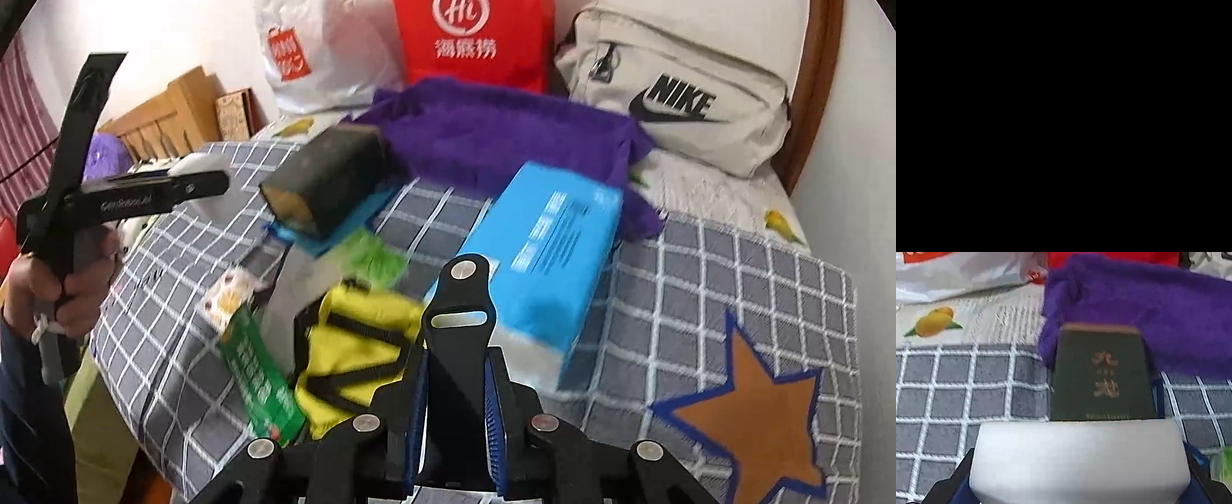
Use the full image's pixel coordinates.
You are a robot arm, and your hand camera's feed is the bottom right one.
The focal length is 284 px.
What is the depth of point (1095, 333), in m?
0.254
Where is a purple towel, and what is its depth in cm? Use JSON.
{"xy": [1158, 316], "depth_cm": 37.8}
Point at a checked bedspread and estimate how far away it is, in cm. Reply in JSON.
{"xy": [900, 408], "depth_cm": 25.3}
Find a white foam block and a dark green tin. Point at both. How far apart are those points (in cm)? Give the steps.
White foam block: at (1079, 470), depth: about 9.2 cm
Dark green tin: at (1102, 381), depth: about 21.7 cm
Offset across the image: about 3.4 cm
Depth offset = 21.7 - 9.2 = 12.5 cm
Distance = sqrt(offset across the image^2 + depth offset^2) = sqrt(3.4^2 + 12.5^2) = 13.0 cm
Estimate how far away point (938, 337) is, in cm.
33.2
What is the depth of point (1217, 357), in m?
0.287
